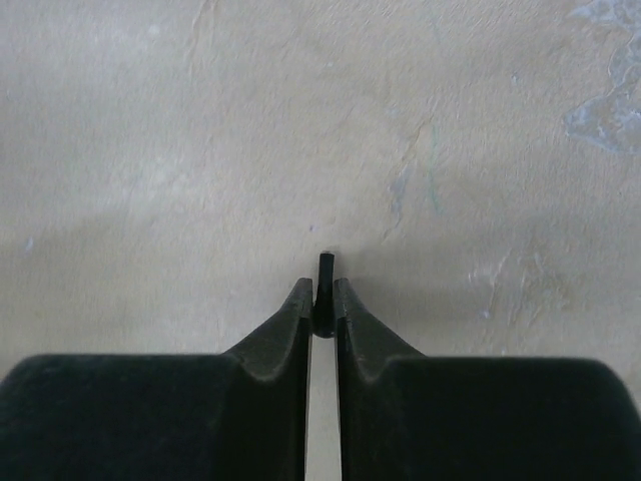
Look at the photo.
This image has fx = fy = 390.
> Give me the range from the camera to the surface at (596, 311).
I'd estimate 6.4 in.
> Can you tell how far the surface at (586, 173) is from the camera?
Around 5.9 in.
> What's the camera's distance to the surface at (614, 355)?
Around 6.6 in.
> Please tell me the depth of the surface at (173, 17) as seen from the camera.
Looks like 5.5 in.
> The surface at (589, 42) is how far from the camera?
Depth: 5.5 in.
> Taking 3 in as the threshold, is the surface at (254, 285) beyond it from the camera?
Yes.
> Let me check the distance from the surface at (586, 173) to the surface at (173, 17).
Straight line: 6.5 in.
